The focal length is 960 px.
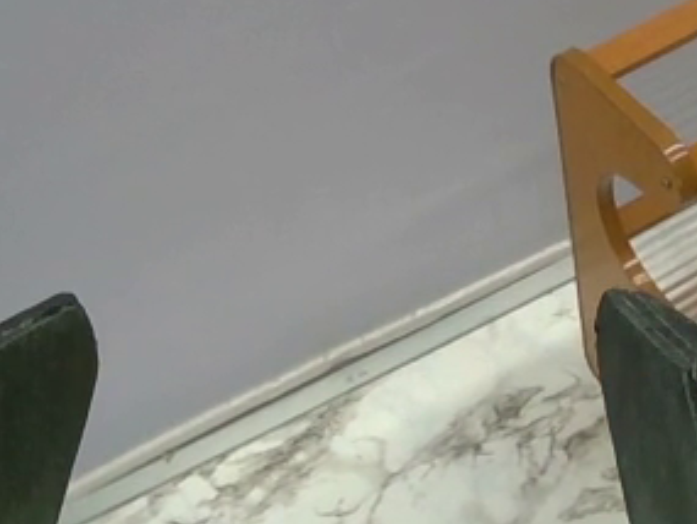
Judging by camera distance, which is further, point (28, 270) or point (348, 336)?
point (348, 336)

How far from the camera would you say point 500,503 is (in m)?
0.666

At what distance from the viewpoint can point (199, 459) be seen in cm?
75.2

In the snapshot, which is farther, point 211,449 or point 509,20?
point 211,449

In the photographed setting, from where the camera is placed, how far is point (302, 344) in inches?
30.08

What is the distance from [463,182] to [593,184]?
194 mm

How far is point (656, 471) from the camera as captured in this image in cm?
12.1

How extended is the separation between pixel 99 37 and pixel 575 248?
312mm

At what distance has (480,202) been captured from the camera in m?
0.726

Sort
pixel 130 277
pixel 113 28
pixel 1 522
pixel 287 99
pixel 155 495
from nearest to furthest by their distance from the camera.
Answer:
1. pixel 1 522
2. pixel 113 28
3. pixel 287 99
4. pixel 130 277
5. pixel 155 495

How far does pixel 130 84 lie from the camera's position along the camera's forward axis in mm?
549

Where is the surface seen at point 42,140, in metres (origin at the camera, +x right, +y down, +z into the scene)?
(-0.175, -0.070, 0.555)

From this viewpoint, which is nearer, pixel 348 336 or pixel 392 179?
pixel 392 179

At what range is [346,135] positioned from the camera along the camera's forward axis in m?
0.634

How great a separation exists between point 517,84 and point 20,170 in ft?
1.082

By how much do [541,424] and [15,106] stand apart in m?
0.414

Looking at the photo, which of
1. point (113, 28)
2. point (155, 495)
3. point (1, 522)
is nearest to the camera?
point (1, 522)

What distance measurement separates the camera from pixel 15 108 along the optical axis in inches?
21.03

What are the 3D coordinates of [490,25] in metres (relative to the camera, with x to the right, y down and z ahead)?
(0.093, -0.154, 0.614)

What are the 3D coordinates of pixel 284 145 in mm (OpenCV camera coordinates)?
(-41, -76, 622)

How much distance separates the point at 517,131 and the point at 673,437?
59.3cm

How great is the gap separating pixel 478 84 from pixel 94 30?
25.9 cm

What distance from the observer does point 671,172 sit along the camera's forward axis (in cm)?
41.9
